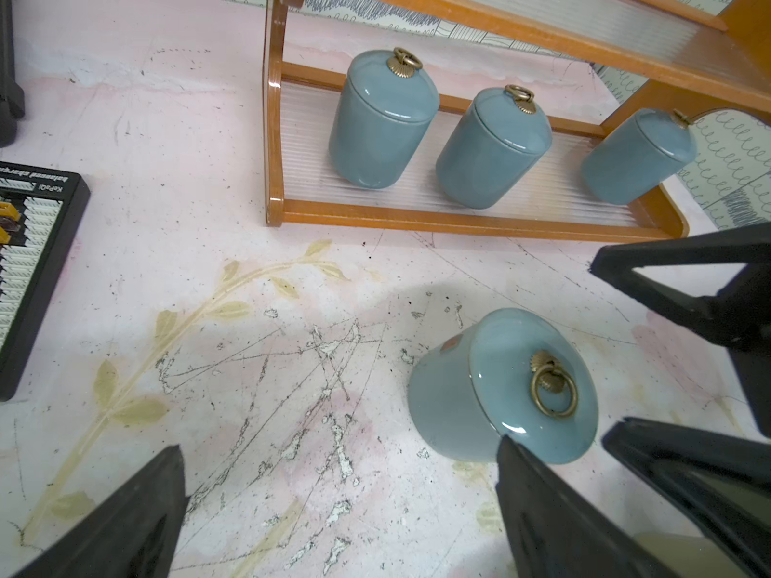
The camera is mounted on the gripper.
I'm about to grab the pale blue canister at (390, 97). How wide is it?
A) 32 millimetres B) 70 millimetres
B) 70 millimetres
